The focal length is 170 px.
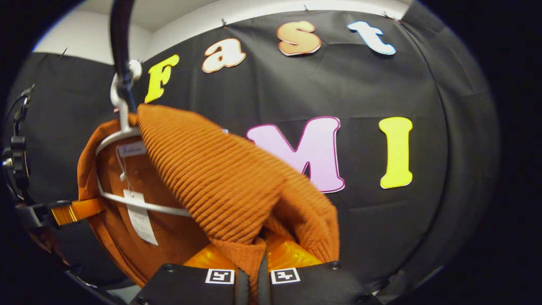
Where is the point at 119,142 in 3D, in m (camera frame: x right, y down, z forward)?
(-0.161, -0.011, 0.123)

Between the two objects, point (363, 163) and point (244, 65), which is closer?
point (363, 163)

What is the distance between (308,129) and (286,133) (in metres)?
0.080

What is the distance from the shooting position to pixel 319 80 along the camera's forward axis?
0.566 metres

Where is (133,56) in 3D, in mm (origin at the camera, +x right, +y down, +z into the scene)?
(-1463, -1207, 1052)

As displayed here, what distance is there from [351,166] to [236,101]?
20.07 inches

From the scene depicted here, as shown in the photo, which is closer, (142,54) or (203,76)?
(203,76)

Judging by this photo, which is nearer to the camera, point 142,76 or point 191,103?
point 191,103

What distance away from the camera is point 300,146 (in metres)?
0.561

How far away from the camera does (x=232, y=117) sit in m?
0.633

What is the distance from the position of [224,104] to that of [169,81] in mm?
425

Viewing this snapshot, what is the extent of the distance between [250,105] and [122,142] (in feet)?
1.761

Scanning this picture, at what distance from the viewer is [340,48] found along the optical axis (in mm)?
544

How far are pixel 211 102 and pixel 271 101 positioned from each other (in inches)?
10.44

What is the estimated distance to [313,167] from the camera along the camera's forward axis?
55.1 centimetres

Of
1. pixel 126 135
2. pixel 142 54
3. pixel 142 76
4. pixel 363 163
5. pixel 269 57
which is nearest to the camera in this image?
pixel 126 135

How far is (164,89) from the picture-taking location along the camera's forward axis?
717 millimetres

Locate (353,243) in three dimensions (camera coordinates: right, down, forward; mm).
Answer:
(347, 411, 518)

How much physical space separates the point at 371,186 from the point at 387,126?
24.9 centimetres

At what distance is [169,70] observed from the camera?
0.718 meters

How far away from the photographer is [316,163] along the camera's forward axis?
1.802 ft

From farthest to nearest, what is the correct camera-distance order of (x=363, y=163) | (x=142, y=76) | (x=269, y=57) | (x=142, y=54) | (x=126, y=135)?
(x=142, y=54) > (x=142, y=76) > (x=269, y=57) > (x=363, y=163) > (x=126, y=135)

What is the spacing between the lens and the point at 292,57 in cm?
59.0
